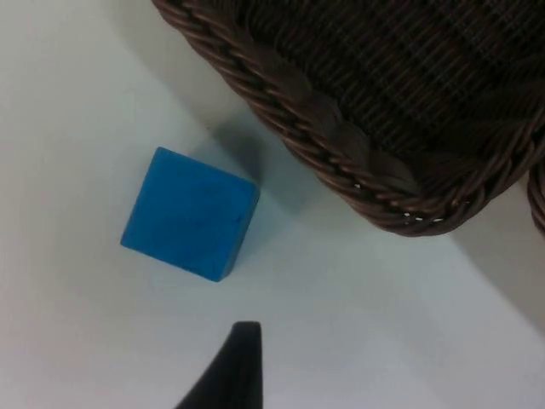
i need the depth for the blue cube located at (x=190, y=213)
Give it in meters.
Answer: Roughly 0.238 m.
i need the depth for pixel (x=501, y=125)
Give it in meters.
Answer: Roughly 0.227 m.
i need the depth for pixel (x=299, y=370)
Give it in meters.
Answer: Roughly 0.279 m.
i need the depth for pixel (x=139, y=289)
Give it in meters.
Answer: Roughly 0.285 m.
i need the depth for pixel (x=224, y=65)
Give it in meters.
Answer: Roughly 0.221 m.
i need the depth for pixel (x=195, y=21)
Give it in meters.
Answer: Roughly 0.221 m.
